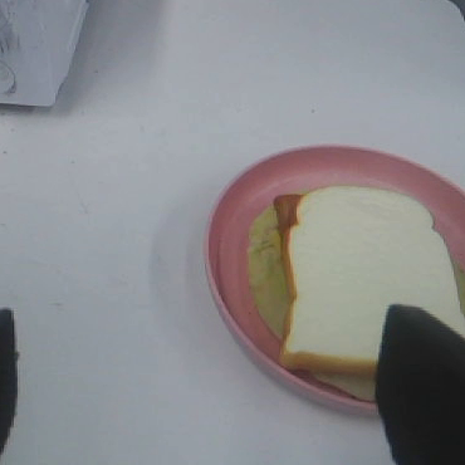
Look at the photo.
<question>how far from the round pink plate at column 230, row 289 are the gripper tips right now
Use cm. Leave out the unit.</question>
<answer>28.2</answer>
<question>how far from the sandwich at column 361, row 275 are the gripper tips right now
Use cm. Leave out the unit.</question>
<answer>26.5</answer>
